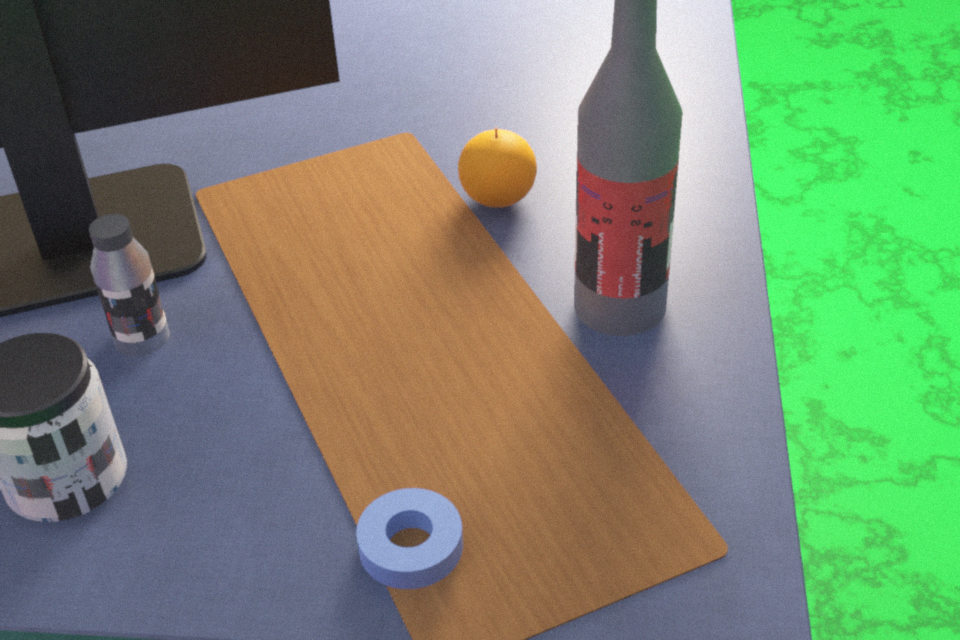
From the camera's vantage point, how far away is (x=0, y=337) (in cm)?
102.3

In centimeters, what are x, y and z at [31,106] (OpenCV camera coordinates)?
(-35.6, -17.0, 98.8)

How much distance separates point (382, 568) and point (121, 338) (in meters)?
0.321

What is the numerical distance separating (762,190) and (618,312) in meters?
1.324

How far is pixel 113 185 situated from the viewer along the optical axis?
1162 millimetres

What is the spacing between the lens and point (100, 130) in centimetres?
125.2

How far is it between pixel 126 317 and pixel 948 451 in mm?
1230

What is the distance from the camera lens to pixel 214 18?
3.340ft

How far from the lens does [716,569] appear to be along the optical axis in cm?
82.4

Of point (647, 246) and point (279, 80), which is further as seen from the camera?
point (279, 80)

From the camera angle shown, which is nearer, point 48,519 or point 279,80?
point 48,519

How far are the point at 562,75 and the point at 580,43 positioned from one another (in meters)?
0.069

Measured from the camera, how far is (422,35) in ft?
4.503

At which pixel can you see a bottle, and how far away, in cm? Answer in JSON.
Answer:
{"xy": [127, 287], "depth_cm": 95.4}

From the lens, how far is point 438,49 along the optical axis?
1.348 metres

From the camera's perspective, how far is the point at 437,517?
839mm

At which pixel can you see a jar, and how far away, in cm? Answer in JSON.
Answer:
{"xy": [55, 430], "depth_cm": 81.7}

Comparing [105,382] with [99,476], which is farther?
[105,382]

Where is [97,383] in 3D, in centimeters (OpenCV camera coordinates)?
(-26.1, 4.3, 84.7)
